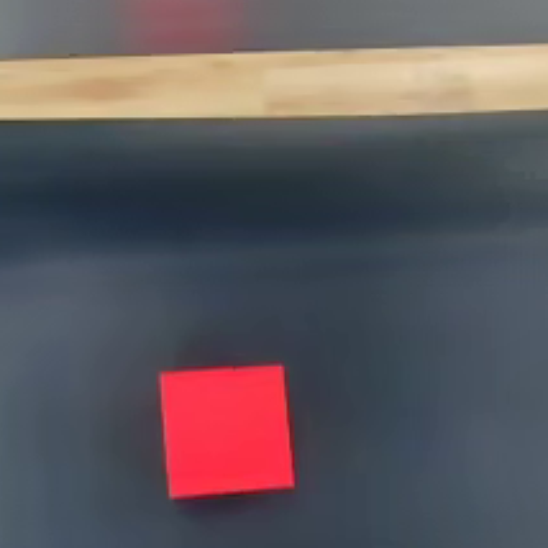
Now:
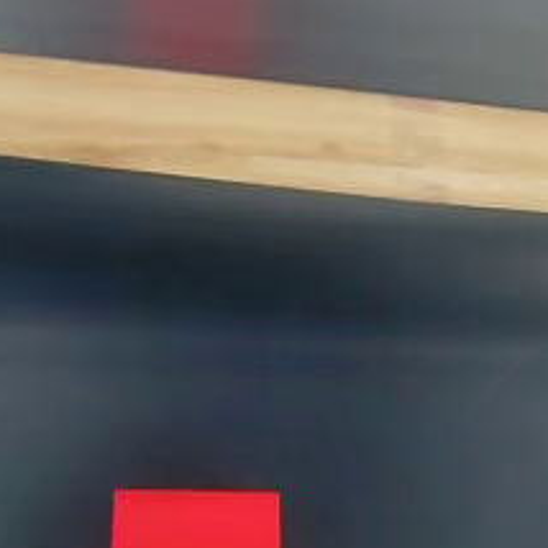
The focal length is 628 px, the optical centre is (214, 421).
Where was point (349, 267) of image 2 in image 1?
[344, 181]
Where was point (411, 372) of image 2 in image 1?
[402, 266]
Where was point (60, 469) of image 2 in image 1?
[122, 373]
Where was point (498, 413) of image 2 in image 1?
[479, 294]
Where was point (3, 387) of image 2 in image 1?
[70, 312]
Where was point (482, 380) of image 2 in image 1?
[465, 267]
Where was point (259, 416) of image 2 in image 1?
[276, 315]
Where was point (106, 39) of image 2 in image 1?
[126, 34]
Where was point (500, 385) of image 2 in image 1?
[481, 269]
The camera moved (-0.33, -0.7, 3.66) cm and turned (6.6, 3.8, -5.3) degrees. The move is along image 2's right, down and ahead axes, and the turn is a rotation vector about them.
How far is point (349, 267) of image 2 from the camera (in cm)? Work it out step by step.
Match in image 1: (344, 181)
Lens distortion: small
Corrected for the turn = (344, 181) rotated by (-6.6, -3.8, 5.3) degrees = (315, 273)
Parallax in x = 315 - 349 = -34 px
Pixels from centre = 315 - 214 = 101 px
Depth = (focal length · move right - pixels from centre · move ahead) / parallax = (628 · (-0.33) - 101 · 3.66) / (-34) = (-207.24 - 369.66) / (-34) = -576.9 / (-34) = 17.0 cm
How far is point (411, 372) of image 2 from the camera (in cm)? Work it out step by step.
Match in image 1: (402, 266)
Lens distortion: small
Corrected for the turn = (402, 266) rotated by (-6.6, -3.8, 5.3) degrees = (364, 358)
Parallax in x = 364 - 411 = -47 px
Pixels from centre = 364 - 214 = 150 px
Depth = (focal length · move right - pixels from centre · move ahead) / parallax = (628 · (-0.33) - 150 · 3.66) / (-47) = (-207.24 - 549) / (-47) = -756.24 / (-47) = 16.1 cm
